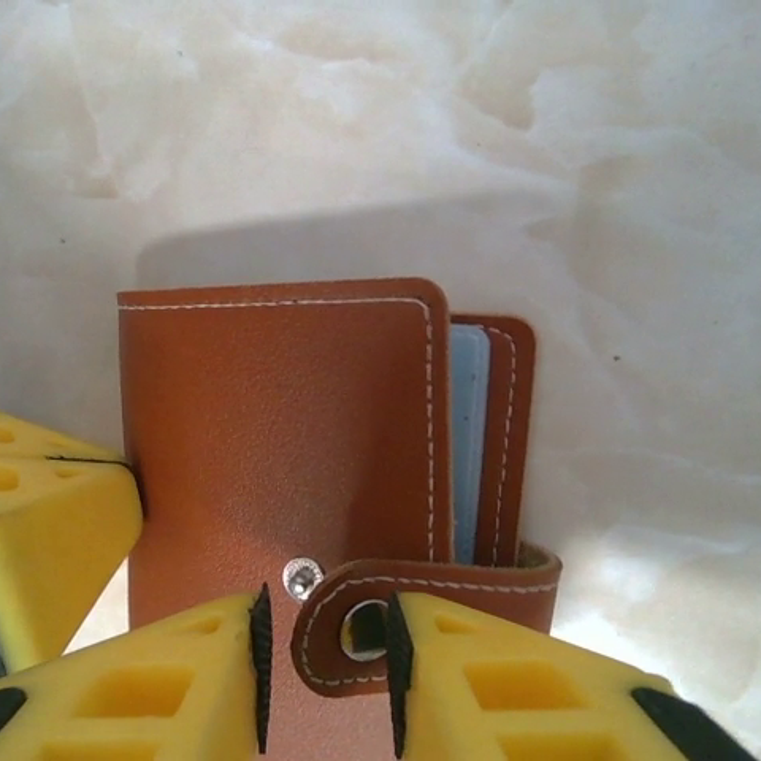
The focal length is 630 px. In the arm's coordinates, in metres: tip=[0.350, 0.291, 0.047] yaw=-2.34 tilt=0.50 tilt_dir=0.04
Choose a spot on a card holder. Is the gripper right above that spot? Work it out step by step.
Card holder: pixel (287, 405)
Where the gripper would land: (353, 593)
Offset right in the image: about -0.015 m
Offset up in the image: about 0.030 m
Image right, in the arm's axes = (cos(yaw), sin(yaw)) = (cos(-2.34), sin(-2.34)) = (-0.696, -0.718)
Image up, in the arm's axes = (-sin(yaw), cos(yaw)) = (0.718, -0.696)
Move = offset right * image right + offset up * image up = -0.015 * (-0.696, -0.718) + 0.030 * (0.718, -0.696) = (0.032, -0.010) m
New position = tip + move = (0.350, 0.291) + (0.032, -0.010) = (0.382, 0.281) m
Distance to move = sqrt(0.032^2 + (-0.010)^2) = 0.034 m
Lined up (within 0.02 m)? 0.034 >= 0.02, so no
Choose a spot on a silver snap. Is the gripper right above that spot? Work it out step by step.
Silver snap: pixel (302, 574)
Where the gripper would land: (353, 593)
Offset right in the image: about -0.011 m
Offset up in the image: about -0.001 m
Image right, in the arm's axes = (cos(yaw), sin(yaw)) = (cos(-2.34), sin(-2.34)) = (-0.696, -0.718)
Image up, in the arm's axes = (-sin(yaw), cos(yaw)) = (0.718, -0.696)
Move = offset right * image right + offset up * image up = -0.011 * (-0.696, -0.718) + (-0.001) * (0.718, -0.696) = (0.007, 0.009) m
New position = tip + move = (0.350, 0.291) + (0.007, 0.009) = (0.357, 0.300) m
Distance to move = sqrt(0.007^2 + 0.009^2) = 0.011 m
Lined up (within 0.02 m)? 0.011 < 0.02, so yes
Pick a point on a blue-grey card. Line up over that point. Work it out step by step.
Blue-grey card: pixel (471, 344)
Where the gripper would land: (353, 593)
Offset right in the image: about 0.015 m
Offset up in the image: about 0.040 m
Image right, in the arm's axes = (cos(yaw), sin(yaw)) = (cos(-2.34), sin(-2.34)) = (-0.696, -0.718)
Image up, in the arm's axes = (-sin(yaw), cos(yaw)) = (0.718, -0.696)
Move = offset right * image right + offset up * image up = 0.015 * (-0.696, -0.718) + 0.040 * (0.718, -0.696) = (0.018, -0.039) m
New position = tip + move = (0.350, 0.291) + (0.018, -0.039) = (0.368, 0.252) m
Distance to move = sqrt(0.018^2 + (-0.039)^2) = 0.043 m
Lined up to begin with (within 0.02 m)? 0.043 >= 0.02, so no
